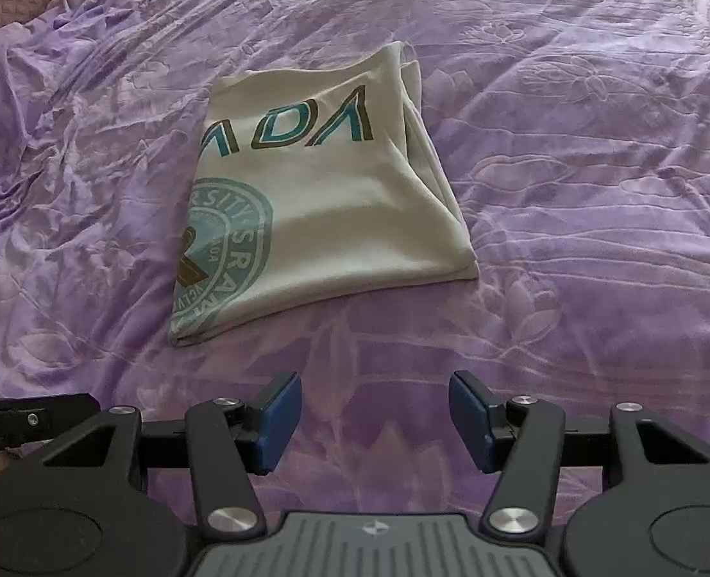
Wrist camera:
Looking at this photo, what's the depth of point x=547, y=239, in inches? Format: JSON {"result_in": 12.3}
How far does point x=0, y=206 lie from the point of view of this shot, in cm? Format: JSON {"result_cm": 58.0}
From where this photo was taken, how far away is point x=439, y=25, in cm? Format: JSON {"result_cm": 53.1}
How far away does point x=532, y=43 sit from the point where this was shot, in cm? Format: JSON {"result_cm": 46.1}
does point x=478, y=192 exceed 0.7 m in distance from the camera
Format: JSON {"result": false}
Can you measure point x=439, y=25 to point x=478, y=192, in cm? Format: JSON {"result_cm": 30.9}
